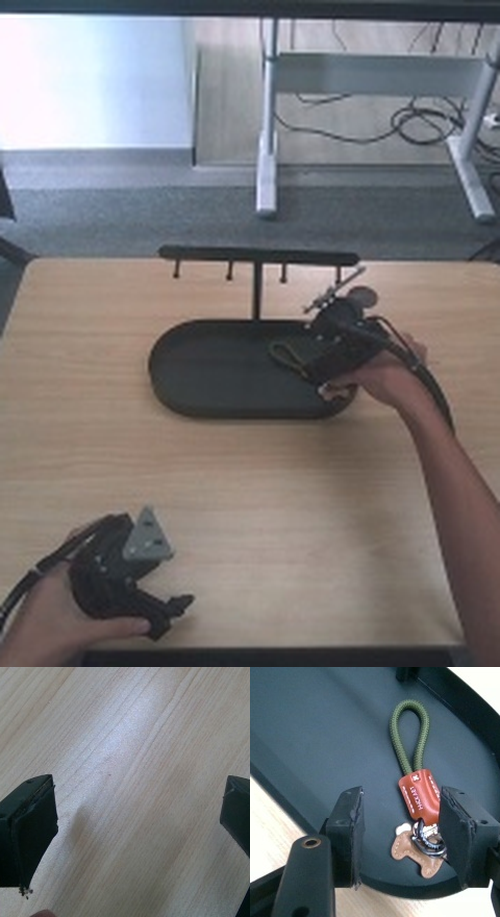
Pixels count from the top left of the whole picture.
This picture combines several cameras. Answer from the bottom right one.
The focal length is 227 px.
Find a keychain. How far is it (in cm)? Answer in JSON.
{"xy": [416, 808], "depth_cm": 16.2}
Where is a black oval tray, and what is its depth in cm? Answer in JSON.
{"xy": [292, 734], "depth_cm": 18.3}
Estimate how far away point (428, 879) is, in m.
0.163
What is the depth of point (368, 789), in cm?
17.6
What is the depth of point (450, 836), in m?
0.090
